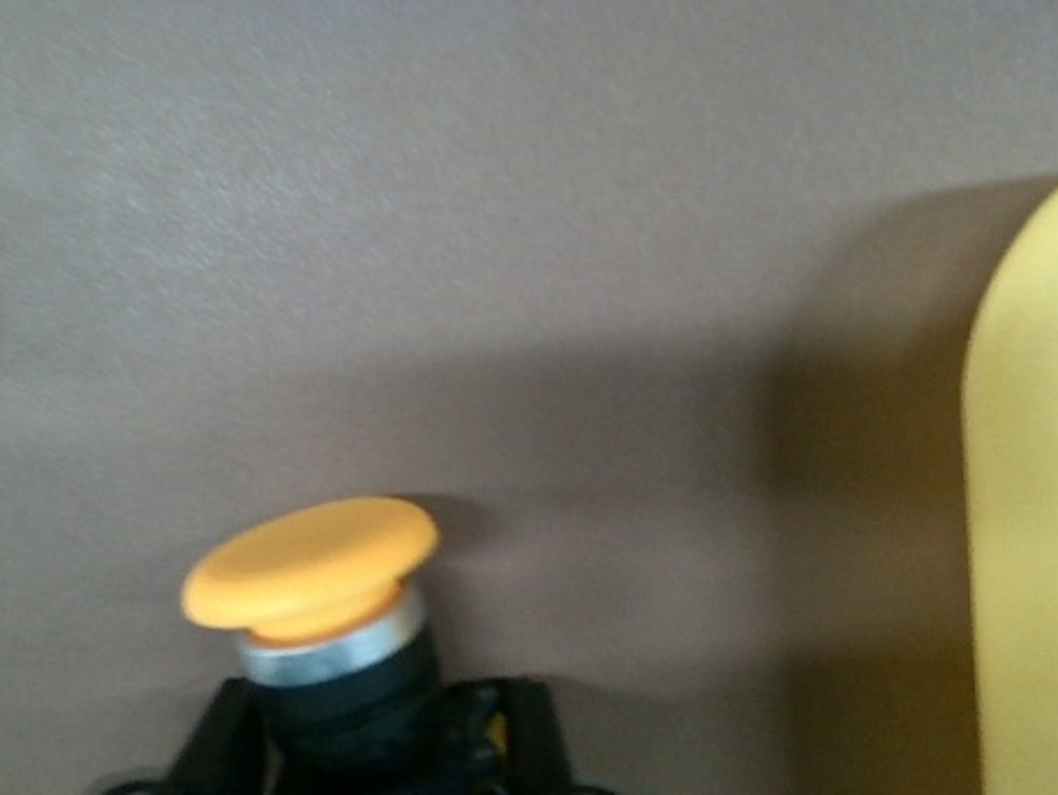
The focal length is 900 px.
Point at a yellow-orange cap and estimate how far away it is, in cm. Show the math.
Pixel: (317, 571)
Edges: (191, 616), (438, 534)
Span in pixels = √((438 − 191)² + (616 − 534)²) = 260 px
Physical span ≈ 3.9 cm
Depth = focal length × physical span / span in pixels = 900 × 3.9 / 260 = 13.5 cm
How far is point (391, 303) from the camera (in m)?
0.150
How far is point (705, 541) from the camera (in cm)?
15.0
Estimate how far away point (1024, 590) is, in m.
0.118
